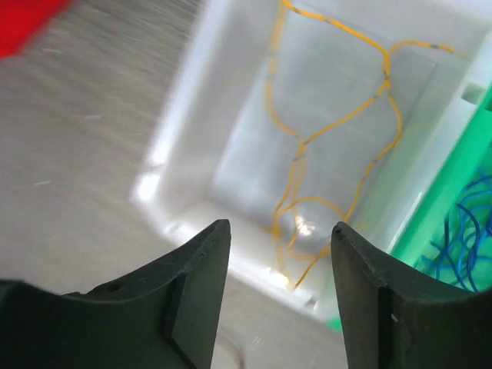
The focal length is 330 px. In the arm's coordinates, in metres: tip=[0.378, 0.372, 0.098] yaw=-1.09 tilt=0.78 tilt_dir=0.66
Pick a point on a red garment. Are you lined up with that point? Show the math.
Red garment: at (2, 22)
Going straight down, the gripper lands at: (300, 201)
Error right in the picture ≈ -0.211 m
Error up in the picture ≈ 0.126 m
Picture right, in the arm's axes = (cos(yaw), sin(yaw)) = (cos(-1.09), sin(-1.09)) = (0.462, -0.887)
Picture up, in the arm's axes = (-sin(yaw), cos(yaw)) = (0.887, 0.462)
Move = error right * picture right + error up * picture up = -0.211 * (0.462, -0.887) + 0.126 * (0.887, 0.462) = (0.014, 0.245) m
Goal = tip + move = (0.378, 0.372) + (0.014, 0.245) = (0.392, 0.617) m
Length of the move = sqrt(0.014^2 + 0.245^2) = 0.245 m
Lined up (within 0.02 m)? 0.245 >= 0.02, so no
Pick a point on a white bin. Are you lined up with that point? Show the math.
White bin: at (220, 157)
Going straight down, the gripper lands at: (300, 201)
Error right in the picture ≈ -0.057 m
Error up in the picture ≈ 0.030 m
Picture right, in the arm's axes = (cos(yaw), sin(yaw)) = (cos(-1.09), sin(-1.09)) = (0.462, -0.887)
Picture up, in the arm's axes = (-sin(yaw), cos(yaw)) = (0.887, 0.462)
Move = error right * picture right + error up * picture up = -0.057 * (0.462, -0.887) + 0.030 * (0.887, 0.462) = (0.000, 0.064) m
Goal = tip + move = (0.378, 0.372) + (0.000, 0.064) = (0.378, 0.436) m
Length of the move = sqrt(0.000^2 + 0.064^2) = 0.064 m
Lined up (within 0.02 m)? 0.064 >= 0.02, so no
